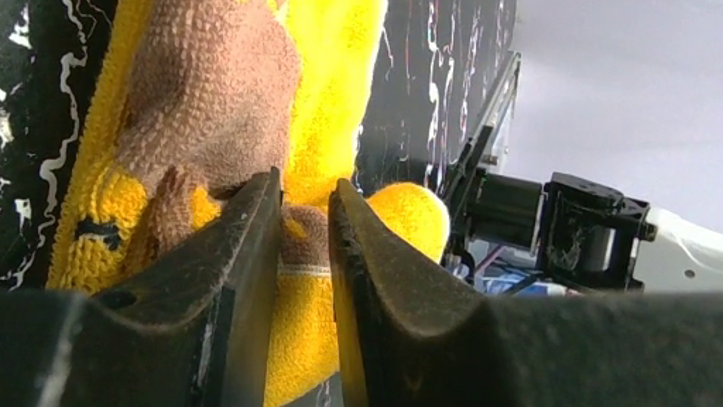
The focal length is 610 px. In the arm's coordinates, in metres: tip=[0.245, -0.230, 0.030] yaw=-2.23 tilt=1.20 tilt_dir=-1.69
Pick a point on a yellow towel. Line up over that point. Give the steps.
Yellow towel: pixel (332, 16)
Spot straight below the gripper: (279, 186)
Error right in the image ≈ 0.036 m
Error up in the image ≈ 0.035 m
Image right, in the arm's axes = (cos(yaw), sin(yaw)) = (cos(-2.23), sin(-2.23)) = (-0.612, -0.790)
Image up, in the arm's axes = (-sin(yaw), cos(yaw)) = (0.790, -0.612)
Move = error right * image right + error up * image up = 0.036 * (-0.612, -0.790) + 0.035 * (0.790, -0.612) = (0.006, -0.050) m
Goal = tip + move = (0.245, -0.230) + (0.006, -0.050) = (0.251, -0.280) m
Distance to move = sqrt(0.006^2 + (-0.050)^2) = 0.050 m
Lined up to begin with (within 0.02 m)? 0.050 >= 0.02, so no
